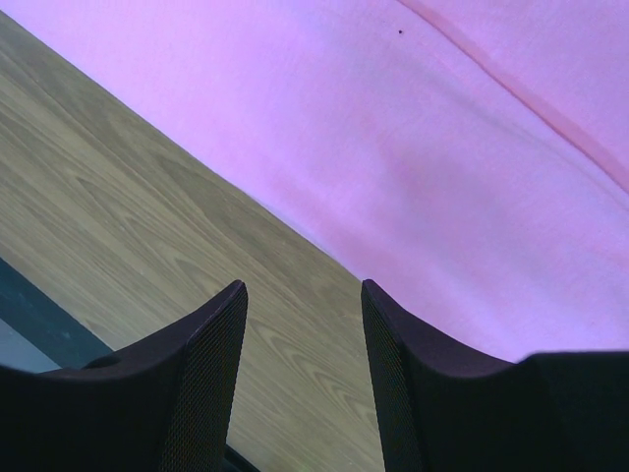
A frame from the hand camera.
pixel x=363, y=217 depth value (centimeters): 19.0
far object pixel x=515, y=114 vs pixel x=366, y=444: pixel x=366, y=444
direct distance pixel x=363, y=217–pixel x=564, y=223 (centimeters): 8.5
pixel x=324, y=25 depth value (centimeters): 15.2
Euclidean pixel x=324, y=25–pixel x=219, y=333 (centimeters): 12.3
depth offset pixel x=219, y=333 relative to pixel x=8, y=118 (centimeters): -15.6
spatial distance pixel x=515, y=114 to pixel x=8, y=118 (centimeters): 31.3
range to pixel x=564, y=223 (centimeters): 15.6
